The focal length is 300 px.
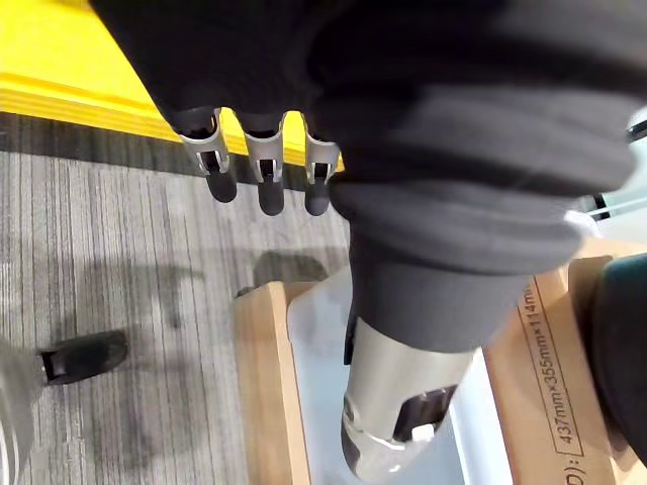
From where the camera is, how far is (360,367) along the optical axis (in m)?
0.082

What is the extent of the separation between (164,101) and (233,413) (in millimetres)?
623

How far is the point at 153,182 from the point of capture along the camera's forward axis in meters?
0.613

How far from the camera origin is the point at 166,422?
0.524m

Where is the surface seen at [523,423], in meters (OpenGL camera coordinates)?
(0.138, -0.122, -0.215)

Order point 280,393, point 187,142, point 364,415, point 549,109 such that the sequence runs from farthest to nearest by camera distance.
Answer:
point 280,393 → point 187,142 → point 364,415 → point 549,109

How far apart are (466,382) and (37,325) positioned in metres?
0.602

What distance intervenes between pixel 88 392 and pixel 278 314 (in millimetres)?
315

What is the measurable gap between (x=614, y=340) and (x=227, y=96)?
0.757 feet

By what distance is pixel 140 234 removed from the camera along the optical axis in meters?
0.575

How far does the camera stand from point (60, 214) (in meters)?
0.517

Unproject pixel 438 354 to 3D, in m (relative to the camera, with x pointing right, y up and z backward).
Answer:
(0.025, -0.023, -0.070)

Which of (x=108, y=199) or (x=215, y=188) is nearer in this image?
(x=215, y=188)

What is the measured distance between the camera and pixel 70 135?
555mm

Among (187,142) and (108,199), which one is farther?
(108,199)

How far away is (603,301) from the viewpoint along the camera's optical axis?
0.180m

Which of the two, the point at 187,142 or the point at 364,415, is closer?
the point at 364,415

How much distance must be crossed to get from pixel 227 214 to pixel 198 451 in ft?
1.512

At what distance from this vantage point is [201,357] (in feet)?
1.902

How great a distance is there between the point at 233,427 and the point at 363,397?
60.2 centimetres

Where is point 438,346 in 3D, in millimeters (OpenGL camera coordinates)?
(25, -21, -69)

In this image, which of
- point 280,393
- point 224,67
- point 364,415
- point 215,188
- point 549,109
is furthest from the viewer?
point 280,393

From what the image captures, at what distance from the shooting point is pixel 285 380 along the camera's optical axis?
0.519 metres
